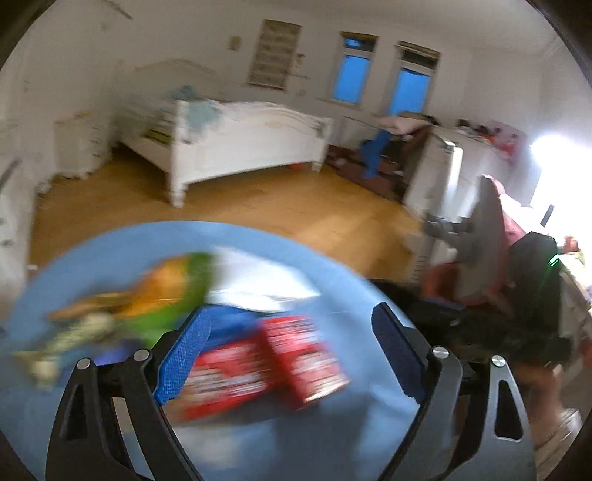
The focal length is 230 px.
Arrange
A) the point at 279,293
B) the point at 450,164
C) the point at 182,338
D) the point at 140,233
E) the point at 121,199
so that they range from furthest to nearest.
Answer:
the point at 121,199 → the point at 450,164 → the point at 140,233 → the point at 279,293 → the point at 182,338

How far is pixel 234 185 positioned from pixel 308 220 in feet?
2.369

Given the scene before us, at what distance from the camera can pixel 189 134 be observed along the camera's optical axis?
1175 mm

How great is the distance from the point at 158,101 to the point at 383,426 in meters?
2.541

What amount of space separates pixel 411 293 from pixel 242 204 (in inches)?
54.20

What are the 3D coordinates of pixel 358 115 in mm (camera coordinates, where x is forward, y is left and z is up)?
(2991, -1044, 2029)

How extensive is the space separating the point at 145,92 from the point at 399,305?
136.41 inches

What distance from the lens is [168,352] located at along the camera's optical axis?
71mm

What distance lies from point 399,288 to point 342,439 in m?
0.440

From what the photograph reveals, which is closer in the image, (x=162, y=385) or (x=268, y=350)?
(x=162, y=385)

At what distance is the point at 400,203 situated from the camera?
2608 mm

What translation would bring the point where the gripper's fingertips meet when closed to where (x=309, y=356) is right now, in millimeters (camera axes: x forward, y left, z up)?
(44, -16, -57)

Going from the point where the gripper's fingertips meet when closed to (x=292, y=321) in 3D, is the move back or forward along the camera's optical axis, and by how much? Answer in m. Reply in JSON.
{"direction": "forward", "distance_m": 0.069}

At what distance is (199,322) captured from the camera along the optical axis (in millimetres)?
101

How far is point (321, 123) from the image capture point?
2.302 metres

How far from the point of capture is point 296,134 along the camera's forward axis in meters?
2.076

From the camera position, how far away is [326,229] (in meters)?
1.603

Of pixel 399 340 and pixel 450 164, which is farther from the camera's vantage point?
pixel 450 164

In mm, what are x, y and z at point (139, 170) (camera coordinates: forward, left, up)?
(1761, 1460, 741)

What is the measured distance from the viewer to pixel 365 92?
9.318ft

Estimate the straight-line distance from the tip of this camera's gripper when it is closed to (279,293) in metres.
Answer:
0.108

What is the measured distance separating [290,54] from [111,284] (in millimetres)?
4363

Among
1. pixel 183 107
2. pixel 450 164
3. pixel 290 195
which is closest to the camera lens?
pixel 450 164

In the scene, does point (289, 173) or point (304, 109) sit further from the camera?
point (304, 109)

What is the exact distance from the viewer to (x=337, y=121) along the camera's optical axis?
126.59 inches

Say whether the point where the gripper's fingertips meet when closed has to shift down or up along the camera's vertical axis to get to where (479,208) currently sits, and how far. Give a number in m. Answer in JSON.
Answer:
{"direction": "up", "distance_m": 0.155}

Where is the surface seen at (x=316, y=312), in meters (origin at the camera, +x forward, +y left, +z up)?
(0.268, -0.032, -0.080)
